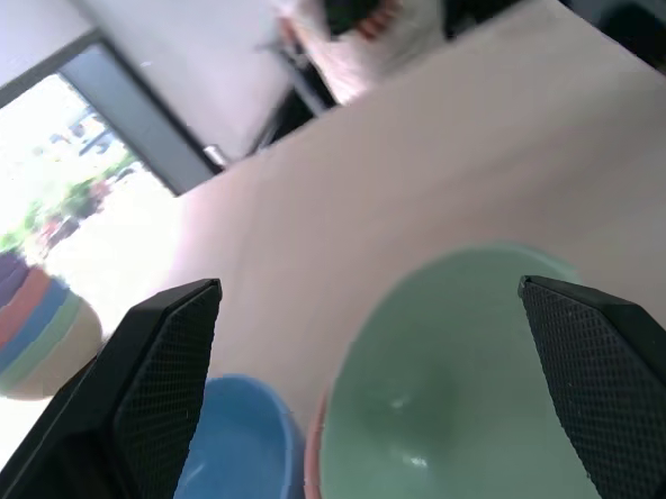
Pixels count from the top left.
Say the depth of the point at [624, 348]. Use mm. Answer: 67 mm.
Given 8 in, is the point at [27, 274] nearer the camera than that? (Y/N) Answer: N.
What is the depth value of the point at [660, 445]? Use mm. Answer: 60 mm.
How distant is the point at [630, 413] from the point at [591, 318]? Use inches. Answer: 0.6 in.
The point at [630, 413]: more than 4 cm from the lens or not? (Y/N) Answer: Y.
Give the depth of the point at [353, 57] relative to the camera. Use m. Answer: 0.900 m.
